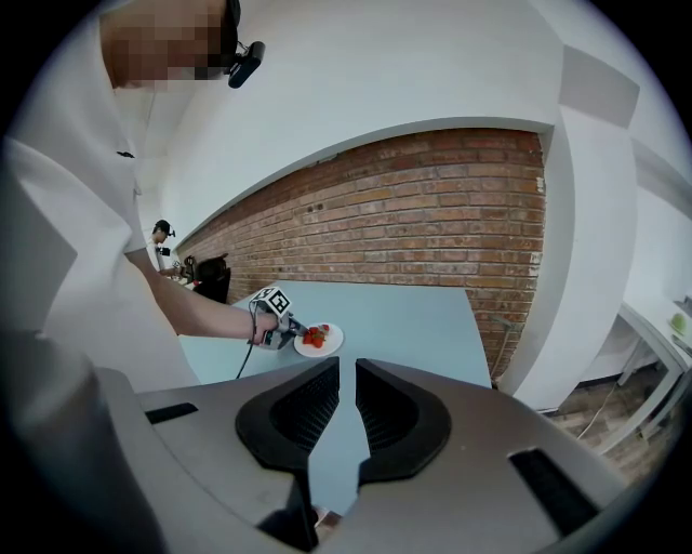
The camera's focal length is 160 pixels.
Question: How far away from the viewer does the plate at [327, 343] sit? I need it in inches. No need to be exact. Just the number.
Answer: 19

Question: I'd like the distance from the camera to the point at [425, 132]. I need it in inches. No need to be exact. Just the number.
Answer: 20

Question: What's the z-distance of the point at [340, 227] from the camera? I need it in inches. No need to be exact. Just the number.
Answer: 33

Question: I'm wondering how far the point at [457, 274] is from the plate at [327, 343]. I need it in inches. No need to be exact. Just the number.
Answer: 24

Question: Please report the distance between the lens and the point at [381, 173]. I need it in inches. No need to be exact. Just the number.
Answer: 25

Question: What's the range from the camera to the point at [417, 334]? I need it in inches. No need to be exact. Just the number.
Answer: 18

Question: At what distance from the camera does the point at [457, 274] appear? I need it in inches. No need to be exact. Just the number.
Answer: 26

